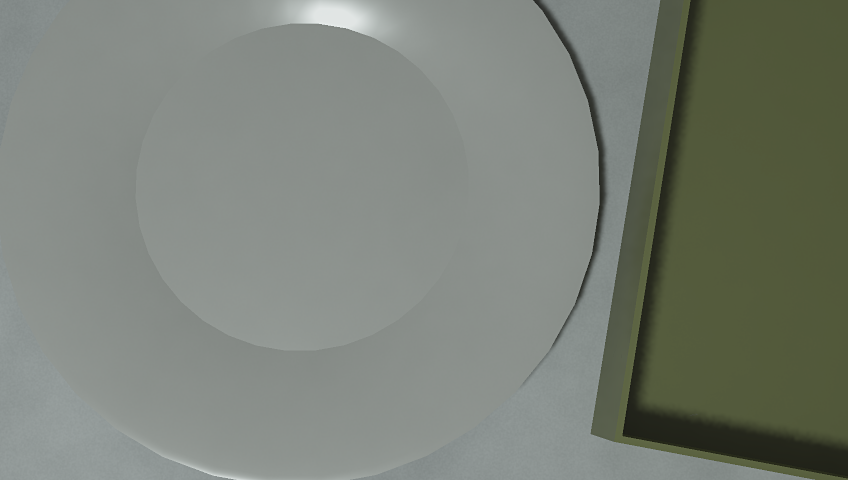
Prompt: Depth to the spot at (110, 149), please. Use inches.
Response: 13.5 inches

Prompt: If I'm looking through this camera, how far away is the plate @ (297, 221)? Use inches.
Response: 13.5 inches

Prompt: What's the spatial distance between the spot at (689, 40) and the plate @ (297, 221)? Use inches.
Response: 5.9 inches

